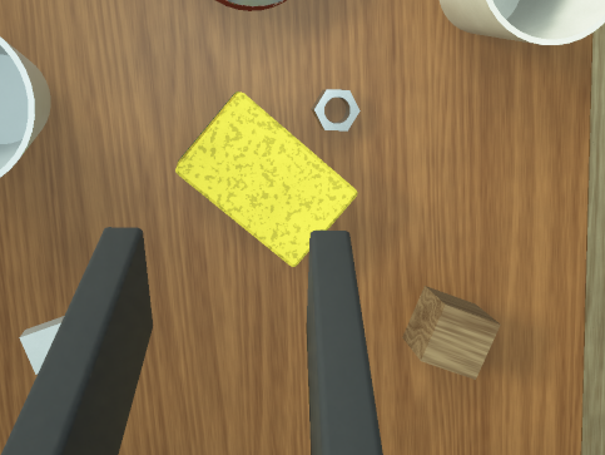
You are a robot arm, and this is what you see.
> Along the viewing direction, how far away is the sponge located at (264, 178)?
Roughly 39.8cm from the viewpoint.
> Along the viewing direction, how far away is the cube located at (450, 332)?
Roughly 43.6cm from the viewpoint.
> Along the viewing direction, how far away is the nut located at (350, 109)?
Roughly 42.3cm from the viewpoint.
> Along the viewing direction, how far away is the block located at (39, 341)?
Roughly 42.4cm from the viewpoint.
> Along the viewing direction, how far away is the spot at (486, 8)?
Roughly 34.5cm from the viewpoint.
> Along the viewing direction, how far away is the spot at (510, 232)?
Roughly 47.1cm from the viewpoint.
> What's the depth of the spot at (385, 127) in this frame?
Approximately 44.2cm.
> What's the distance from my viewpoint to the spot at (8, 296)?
Around 42.9cm.
